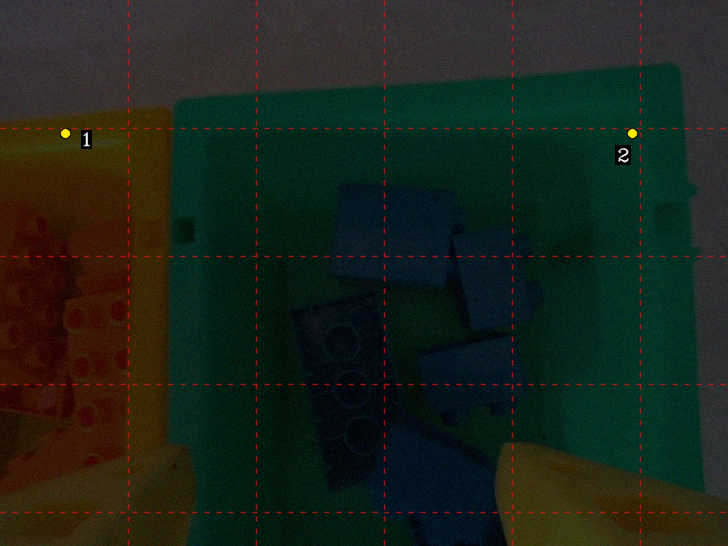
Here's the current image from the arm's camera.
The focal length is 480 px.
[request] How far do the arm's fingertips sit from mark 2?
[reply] I'd put it at 0.10 m.
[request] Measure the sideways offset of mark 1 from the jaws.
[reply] It comes to 0.08 m to the left.
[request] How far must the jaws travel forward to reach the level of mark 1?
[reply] About 0.07 m, forward only.
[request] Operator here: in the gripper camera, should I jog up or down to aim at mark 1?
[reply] The answer is up.
